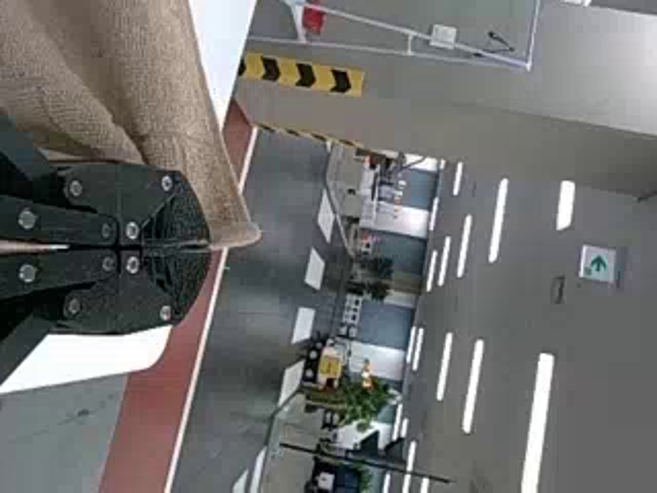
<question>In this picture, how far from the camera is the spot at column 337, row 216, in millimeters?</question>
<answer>That's 9215 millimeters.</answer>
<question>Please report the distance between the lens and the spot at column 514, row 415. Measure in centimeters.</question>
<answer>The depth is 443.0 centimeters.</answer>
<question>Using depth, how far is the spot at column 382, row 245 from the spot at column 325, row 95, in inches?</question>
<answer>Roughly 497.1 inches in a straight line.</answer>
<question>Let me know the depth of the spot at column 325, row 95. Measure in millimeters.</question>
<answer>Estimated at 2425 millimeters.</answer>
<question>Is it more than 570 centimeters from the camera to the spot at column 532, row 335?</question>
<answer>No</answer>
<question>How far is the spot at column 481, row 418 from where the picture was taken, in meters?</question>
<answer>It's 5.477 meters away.</answer>
